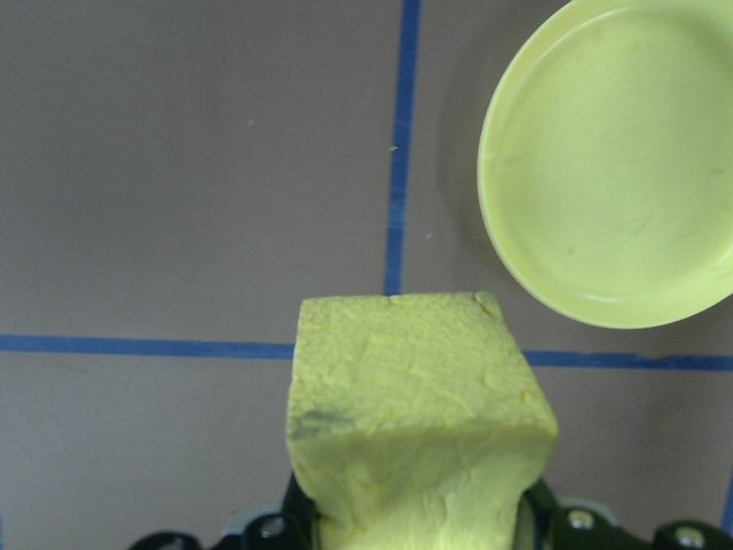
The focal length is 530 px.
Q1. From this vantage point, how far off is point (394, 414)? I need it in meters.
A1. 0.114m or so.

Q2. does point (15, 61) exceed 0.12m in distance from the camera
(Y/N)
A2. Y

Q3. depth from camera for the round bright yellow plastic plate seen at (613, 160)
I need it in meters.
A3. It's about 0.289m away.

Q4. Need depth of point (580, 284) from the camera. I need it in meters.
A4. Point (580, 284) sits about 0.296m away.

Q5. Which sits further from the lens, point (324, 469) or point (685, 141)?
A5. Point (685, 141), it's more distant.

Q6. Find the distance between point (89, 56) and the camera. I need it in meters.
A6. 0.274m.

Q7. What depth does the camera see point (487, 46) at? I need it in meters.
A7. Around 0.277m.

